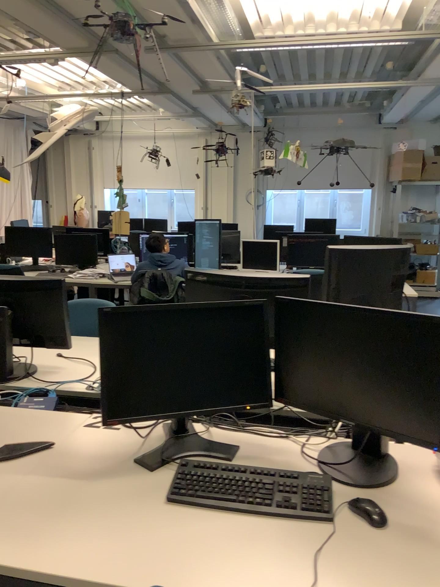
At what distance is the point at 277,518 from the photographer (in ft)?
4.20

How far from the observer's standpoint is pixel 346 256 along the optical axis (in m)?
2.04

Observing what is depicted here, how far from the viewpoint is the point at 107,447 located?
5.33 feet

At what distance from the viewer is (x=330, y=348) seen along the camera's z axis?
1.50 meters

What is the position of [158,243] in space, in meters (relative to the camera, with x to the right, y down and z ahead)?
(-0.59, -0.43, 4.75)

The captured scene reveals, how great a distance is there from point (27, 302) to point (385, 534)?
70.1 inches

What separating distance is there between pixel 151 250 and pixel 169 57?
5.73ft

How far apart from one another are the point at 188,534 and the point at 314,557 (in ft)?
1.02

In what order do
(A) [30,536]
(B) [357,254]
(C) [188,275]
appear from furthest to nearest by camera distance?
1. (C) [188,275]
2. (B) [357,254]
3. (A) [30,536]

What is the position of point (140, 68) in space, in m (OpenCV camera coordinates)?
(-0.76, -2.09, 4.68)

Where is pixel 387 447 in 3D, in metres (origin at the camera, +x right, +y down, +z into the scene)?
(0.56, 0.54, 1.63)

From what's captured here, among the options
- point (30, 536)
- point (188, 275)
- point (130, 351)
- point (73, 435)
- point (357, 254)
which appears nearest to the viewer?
point (30, 536)

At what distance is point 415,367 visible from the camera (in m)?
1.32

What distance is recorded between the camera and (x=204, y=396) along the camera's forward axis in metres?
1.57

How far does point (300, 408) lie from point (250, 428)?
25cm

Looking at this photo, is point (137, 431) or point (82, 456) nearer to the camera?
point (82, 456)

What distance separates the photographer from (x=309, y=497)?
1309 millimetres

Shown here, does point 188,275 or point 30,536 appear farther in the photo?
point 188,275

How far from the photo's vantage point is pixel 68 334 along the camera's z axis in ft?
9.50

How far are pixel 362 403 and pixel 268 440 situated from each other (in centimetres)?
40

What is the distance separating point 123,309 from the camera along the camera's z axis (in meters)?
1.52

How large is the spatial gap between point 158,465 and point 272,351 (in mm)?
522

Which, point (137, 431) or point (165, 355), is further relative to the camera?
point (137, 431)
